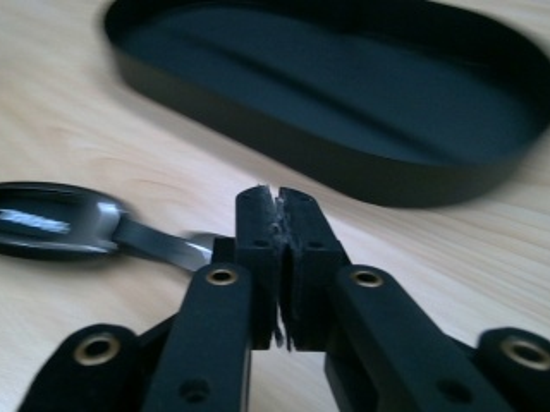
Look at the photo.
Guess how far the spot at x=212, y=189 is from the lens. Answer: 7.3 in
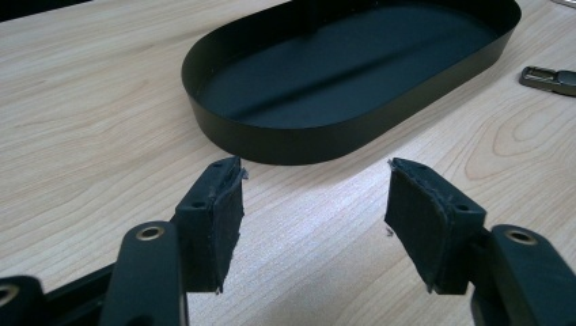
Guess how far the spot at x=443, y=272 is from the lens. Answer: 2.9 in
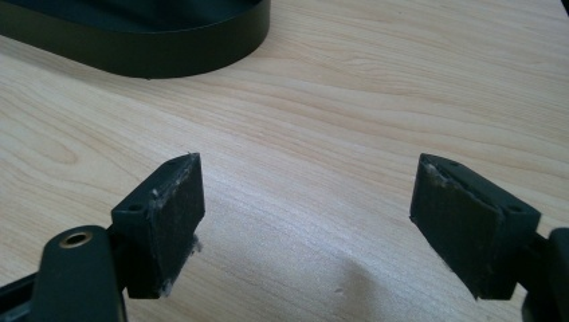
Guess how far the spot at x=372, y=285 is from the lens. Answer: 4.5 in
